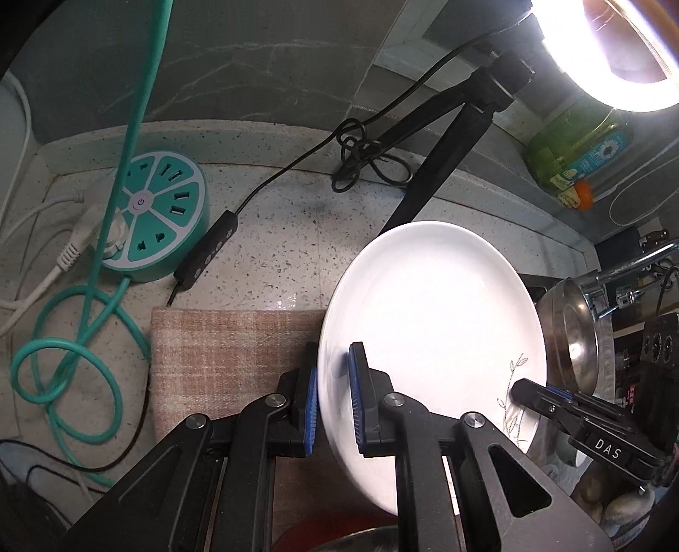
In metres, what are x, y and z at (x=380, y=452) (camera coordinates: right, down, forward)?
(0.014, 0.050, 0.064)

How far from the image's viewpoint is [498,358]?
16.0cm

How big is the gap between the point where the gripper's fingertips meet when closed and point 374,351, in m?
0.022

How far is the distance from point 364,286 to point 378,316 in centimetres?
1.9

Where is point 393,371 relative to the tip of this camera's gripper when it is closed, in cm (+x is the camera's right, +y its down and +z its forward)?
(3.3, 1.5, 0.6)

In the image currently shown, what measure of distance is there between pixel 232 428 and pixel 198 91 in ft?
0.756

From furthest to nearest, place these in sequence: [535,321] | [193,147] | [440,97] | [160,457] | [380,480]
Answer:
[193,147] → [535,321] → [440,97] → [380,480] → [160,457]

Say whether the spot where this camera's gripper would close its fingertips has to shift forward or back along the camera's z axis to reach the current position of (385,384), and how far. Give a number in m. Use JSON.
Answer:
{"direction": "back", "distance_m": 0.042}

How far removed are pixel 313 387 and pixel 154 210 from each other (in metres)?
0.177

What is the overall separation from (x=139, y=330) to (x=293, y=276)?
0.134 meters

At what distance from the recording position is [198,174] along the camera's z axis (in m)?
0.181

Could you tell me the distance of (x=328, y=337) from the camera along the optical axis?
4.38 inches

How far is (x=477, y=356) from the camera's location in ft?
0.518

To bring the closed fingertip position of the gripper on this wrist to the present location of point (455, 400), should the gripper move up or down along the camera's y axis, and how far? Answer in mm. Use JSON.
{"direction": "down", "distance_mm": 43}

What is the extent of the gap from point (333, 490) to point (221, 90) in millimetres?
310

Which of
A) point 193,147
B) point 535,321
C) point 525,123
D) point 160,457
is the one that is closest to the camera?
point 160,457

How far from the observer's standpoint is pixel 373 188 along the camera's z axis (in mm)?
272

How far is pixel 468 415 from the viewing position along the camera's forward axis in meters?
0.065

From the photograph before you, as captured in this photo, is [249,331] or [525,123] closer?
[249,331]

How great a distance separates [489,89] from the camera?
0.105 metres

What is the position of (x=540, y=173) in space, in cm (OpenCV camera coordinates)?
(30.2, -15.9, 26.9)

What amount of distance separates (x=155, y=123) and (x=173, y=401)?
22.8cm

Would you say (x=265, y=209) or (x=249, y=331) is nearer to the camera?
(x=249, y=331)

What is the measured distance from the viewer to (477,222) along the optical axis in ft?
1.052

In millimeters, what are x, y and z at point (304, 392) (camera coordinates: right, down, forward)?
(-10, 37, 83)

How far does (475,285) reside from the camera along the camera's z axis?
0.164 meters

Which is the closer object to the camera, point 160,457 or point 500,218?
point 160,457
